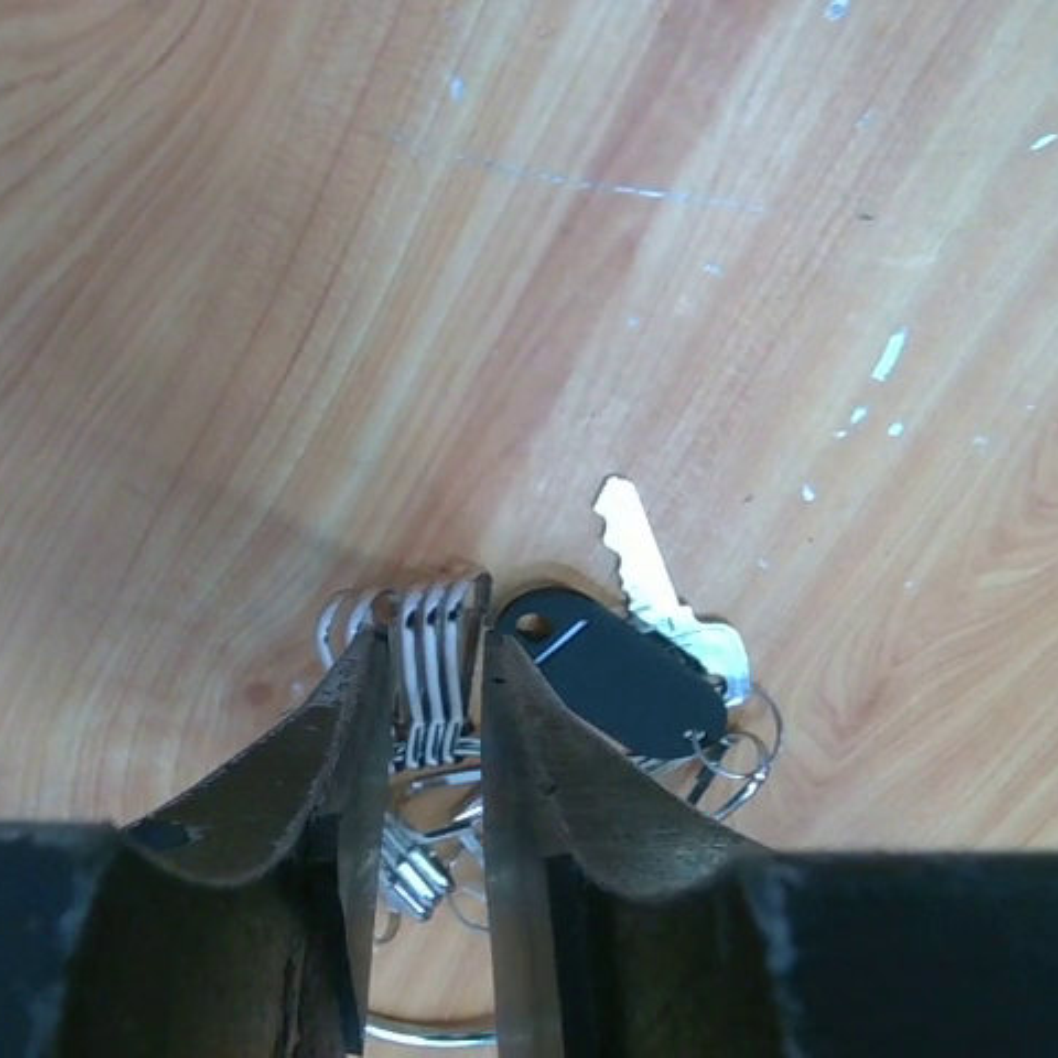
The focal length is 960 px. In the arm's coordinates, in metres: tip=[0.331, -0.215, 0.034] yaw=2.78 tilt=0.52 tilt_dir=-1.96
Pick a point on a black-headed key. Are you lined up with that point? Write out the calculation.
Black-headed key: at (618, 673)
Where the gripper would land: (434, 611)
Gap right in the picture ≈ 0.034 m
Gap up in the picture ≈ -0.015 m
Picture right, in the arm's axes = (cos(yaw), sin(yaw)) = (cos(2.78), sin(2.78)) = (-0.935, 0.354)
Picture up, in the arm's axes = (-sin(yaw), cos(yaw)) = (-0.354, -0.935)
Move = gap right × picture right + gap up × picture up = 0.034 × (-0.935, 0.354) + (-0.015) × (-0.354, -0.935) = (-0.026, 0.026) m
New position = tip + move = (0.331, -0.215) + (-0.026, 0.026) = (0.305, -0.189) m
Distance to move = √((-0.026)² + 0.026²) = 0.037 m
Lined up (within 0.02 m)? 0.037 ≥ 0.02, so no
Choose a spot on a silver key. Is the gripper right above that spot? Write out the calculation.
Silver key: at (644, 563)
Where the gripper would land: (434, 611)
Gap right in the picture ≈ 0.037 m
Gap up in the picture ≈ 0.006 m
Picture right, in the arm's axes = (cos(yaw), sin(yaw)) = (cos(2.78), sin(2.78)) = (-0.935, 0.354)
Picture up, in the arm's axes = (-sin(yaw), cos(yaw)) = (-0.354, -0.935)
Move = gap right × picture right + gap up × picture up = 0.037 × (-0.935, 0.354) + 0.006 × (-0.354, -0.935) = (-0.037, 0.007) m
New position = tip + move = (0.331, -0.215) + (-0.037, 0.007) = (0.294, -0.208) m
Distance to move = √((-0.037)² + 0.007²) = 0.038 m
Lined up (within 0.02 m)? 0.038 ≥ 0.02, so no
